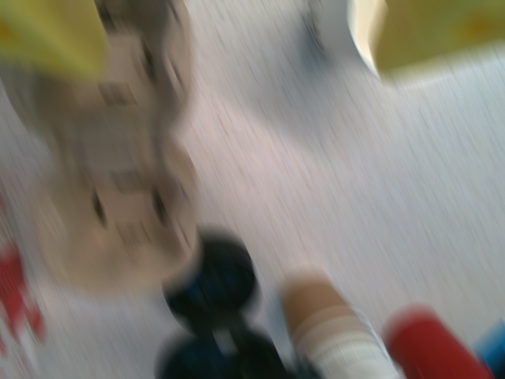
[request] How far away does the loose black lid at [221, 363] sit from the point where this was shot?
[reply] 0.266 m
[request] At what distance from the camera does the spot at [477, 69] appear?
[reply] 0.340 m
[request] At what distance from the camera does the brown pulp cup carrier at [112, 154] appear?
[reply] 0.201 m
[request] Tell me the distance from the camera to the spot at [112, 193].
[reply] 0.249 m
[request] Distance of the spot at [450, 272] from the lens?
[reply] 0.458 m
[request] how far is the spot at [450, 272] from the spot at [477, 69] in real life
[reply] 0.270 m
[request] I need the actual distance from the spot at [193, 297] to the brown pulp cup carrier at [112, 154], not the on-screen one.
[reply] 0.187 m
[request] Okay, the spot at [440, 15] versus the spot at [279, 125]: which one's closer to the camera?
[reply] the spot at [440, 15]
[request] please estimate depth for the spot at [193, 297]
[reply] 0.332 m
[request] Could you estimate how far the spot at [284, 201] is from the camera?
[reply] 0.359 m
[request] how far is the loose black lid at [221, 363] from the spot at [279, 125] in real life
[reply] 0.218 m
